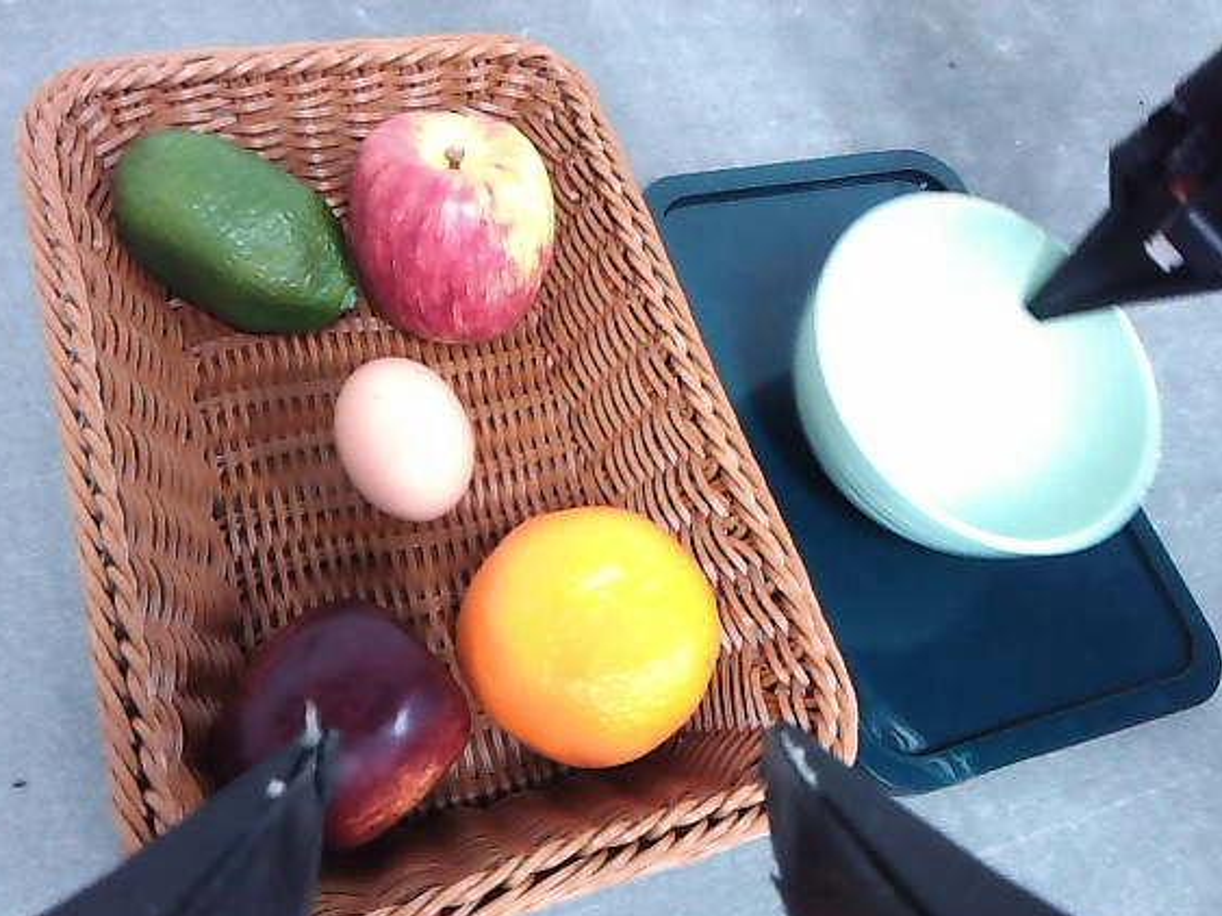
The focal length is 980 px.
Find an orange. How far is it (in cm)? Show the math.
Pixel: (589, 630)
Edges: (489, 559), (693, 711)
Size in pixels = sqrt((693 - 489)^2 + (711 - 559)^2) = 254 px
Physical size: about 7.3 cm
Depth = focal length * physical size / size in pixels = 980 * 7.3 / 254 = 28.2 cm
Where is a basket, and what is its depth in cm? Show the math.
Pixel: (222, 522)
Edges: (84, 567), (703, 352)
Size in pixels = sqrt((703 - 84)^2 + (567 - 352)^2) = 655 px
Physical size: about 19.9 cm
Depth = focal length * physical size / size in pixels = 980 * 19.9 / 655 = 29.8 cm
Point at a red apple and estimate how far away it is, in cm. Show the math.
Pixel: (450, 189)
Edges: (451, 113), (451, 339)
Size in pixels = 339 - 113 = 226 px
Physical size: about 7.5 cm
Depth = focal length * physical size / size in pixels = 980 * 7.5 / 226 = 32.5 cm
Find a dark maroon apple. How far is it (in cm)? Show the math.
Pixel: (391, 704)
Edges: (257, 655), (426, 791)
Size in pixels = sqrt((426 - 257)^2 + (791 - 655)^2) = 217 px
Physical size: about 5.8 cm
Depth = focal length * physical size / size in pixels = 980 * 5.8 / 217 = 26.2 cm
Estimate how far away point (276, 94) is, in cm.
35.4
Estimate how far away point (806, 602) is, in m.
0.297
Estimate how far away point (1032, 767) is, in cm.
35.9
